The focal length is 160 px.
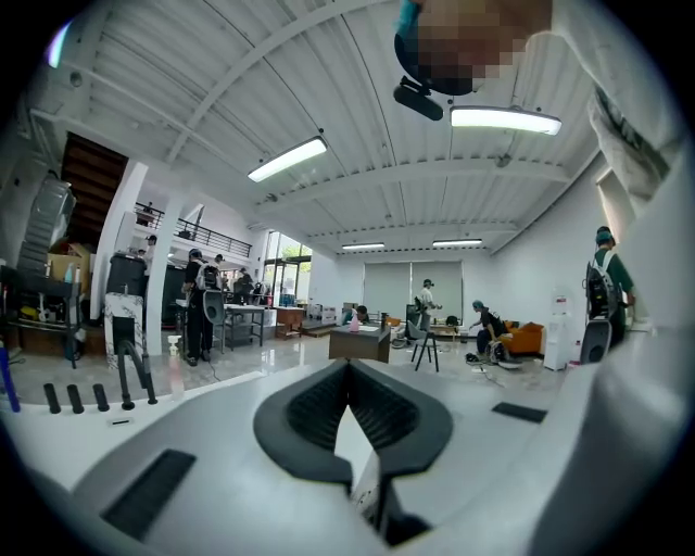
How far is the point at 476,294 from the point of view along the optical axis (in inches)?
172.21

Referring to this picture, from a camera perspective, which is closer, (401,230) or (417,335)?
(417,335)

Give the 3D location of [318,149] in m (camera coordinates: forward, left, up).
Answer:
(1.543, 0.287, 1.417)

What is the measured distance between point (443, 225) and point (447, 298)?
240.1 centimetres

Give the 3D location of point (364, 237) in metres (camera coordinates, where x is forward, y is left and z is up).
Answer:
(4.423, -0.541, 1.090)

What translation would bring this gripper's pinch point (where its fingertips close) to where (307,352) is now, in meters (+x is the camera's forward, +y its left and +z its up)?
(2.925, 0.733, -1.443)

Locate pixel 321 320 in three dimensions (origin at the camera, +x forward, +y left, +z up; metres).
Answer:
(5.665, 0.801, -1.565)

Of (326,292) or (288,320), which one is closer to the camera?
(288,320)

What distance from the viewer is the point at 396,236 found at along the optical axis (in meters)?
4.438

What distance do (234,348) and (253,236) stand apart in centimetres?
474.0

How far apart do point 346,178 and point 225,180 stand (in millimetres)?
2181

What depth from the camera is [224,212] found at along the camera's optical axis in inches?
214.09

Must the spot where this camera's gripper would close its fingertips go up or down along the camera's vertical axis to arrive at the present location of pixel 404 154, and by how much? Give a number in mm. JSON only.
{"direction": "up", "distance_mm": 1709}

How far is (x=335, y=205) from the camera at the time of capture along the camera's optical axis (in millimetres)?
3268

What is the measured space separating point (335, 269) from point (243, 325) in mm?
3599

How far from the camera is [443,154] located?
1.717m

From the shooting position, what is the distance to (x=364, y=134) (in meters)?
1.594

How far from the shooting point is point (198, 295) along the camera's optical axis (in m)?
1.770

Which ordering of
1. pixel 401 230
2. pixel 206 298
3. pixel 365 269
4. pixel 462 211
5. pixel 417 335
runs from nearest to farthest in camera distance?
1. pixel 206 298
2. pixel 417 335
3. pixel 462 211
4. pixel 401 230
5. pixel 365 269

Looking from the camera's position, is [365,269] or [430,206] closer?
[430,206]

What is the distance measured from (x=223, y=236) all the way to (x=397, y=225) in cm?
621.4

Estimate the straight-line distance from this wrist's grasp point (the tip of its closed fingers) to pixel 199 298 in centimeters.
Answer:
258.4

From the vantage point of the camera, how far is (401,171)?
205.0cm

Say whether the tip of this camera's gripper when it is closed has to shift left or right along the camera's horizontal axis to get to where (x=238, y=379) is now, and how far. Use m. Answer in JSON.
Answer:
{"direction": "left", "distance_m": 0.571}

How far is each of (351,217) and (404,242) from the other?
1991mm

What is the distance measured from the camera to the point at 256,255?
581.4cm

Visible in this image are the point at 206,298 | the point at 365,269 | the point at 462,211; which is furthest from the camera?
the point at 365,269
